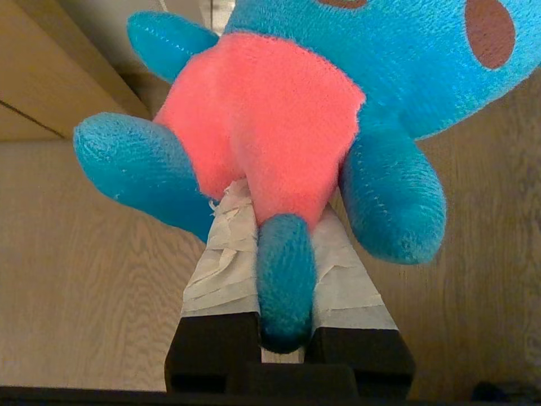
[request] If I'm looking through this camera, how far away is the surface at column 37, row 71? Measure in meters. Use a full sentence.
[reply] The camera sees the surface at column 37, row 71 at a depth of 0.388 m.
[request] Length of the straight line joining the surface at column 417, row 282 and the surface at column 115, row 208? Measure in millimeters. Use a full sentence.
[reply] Taking depth into account, the surface at column 417, row 282 and the surface at column 115, row 208 are 523 mm apart.
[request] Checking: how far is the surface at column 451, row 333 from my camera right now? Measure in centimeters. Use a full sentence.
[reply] The surface at column 451, row 333 sits 59.9 cm from the camera.
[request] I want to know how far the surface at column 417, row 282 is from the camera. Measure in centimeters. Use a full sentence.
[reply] The surface at column 417, row 282 sits 60.9 cm from the camera.
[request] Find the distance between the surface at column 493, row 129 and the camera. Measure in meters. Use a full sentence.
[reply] The camera is separated from the surface at column 493, row 129 by 0.644 m.
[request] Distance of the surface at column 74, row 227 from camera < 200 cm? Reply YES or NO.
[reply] YES.
